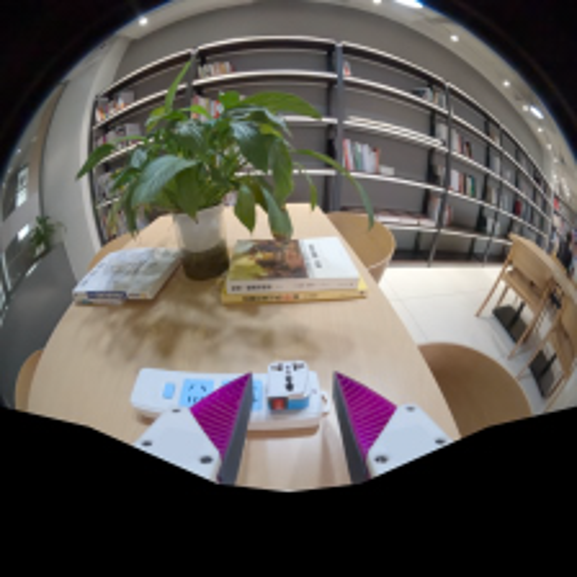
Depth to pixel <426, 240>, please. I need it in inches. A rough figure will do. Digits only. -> 84
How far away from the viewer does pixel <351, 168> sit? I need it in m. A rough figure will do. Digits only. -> 1.56
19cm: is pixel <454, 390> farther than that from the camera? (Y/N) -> Y
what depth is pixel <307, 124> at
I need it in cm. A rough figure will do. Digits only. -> 148
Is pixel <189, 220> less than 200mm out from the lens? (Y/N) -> N
